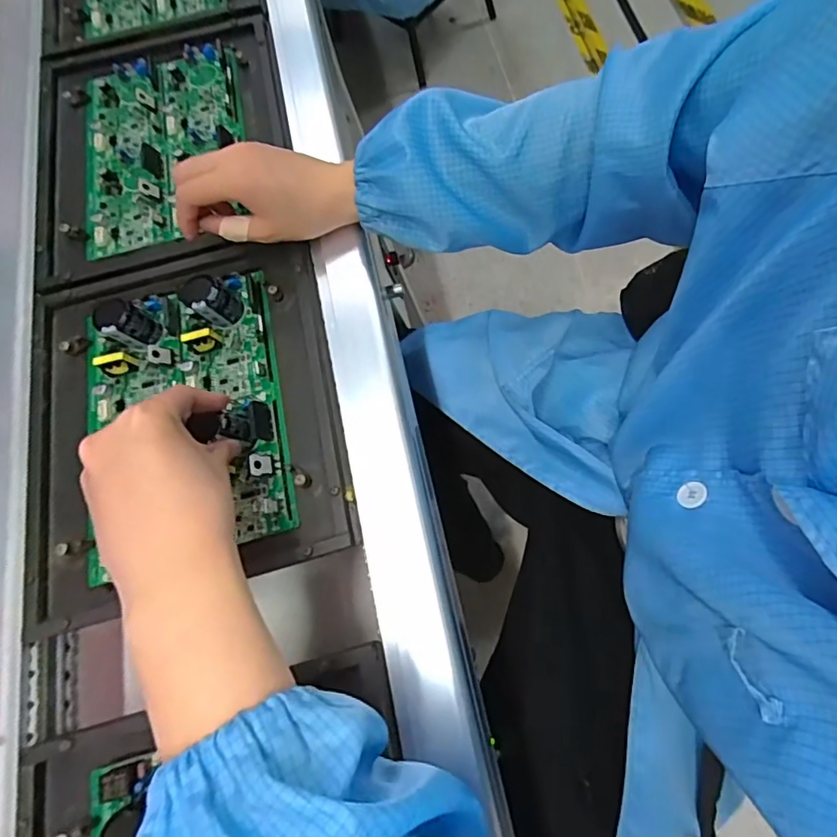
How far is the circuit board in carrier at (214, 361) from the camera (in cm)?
40.1
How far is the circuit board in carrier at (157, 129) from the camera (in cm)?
50.2
